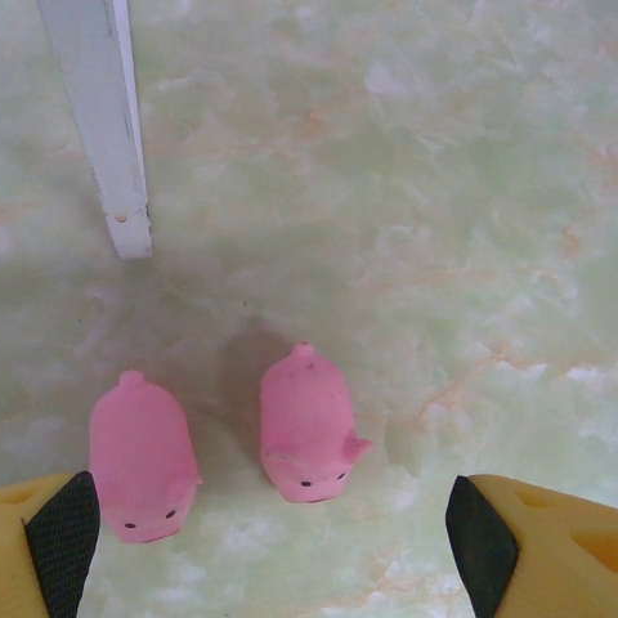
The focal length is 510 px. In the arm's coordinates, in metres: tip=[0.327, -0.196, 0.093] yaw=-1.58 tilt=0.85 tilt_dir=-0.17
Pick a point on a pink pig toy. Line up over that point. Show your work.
Pink pig toy: at (142, 457)
Where the gripper would land: (232, 471)
Gap right in the picture ≈ -0.028 m
Gap up in the picture ≈ 0.002 m
Picture right, in the arm's axes = (cos(yaw), sin(yaw)) = (cos(-1.58), sin(-1.58)) = (-0.009, -1.000)
Picture up, in the arm's axes = (-sin(yaw), cos(yaw)) = (1.000, -0.009)
Move = gap right · picture right + gap up · picture up = -0.028 · (-0.009, -1.000) + 0.002 · (1.000, -0.009) = (0.002, 0.028) m
Target = tip + move = (0.327, -0.196) + (0.002, 0.028) = (0.329, -0.168) m
Distance to move = √(0.002² + 0.028²) = 0.028 m
Lined up already (within 0.02 m)? 0.028 ≥ 0.02, so no
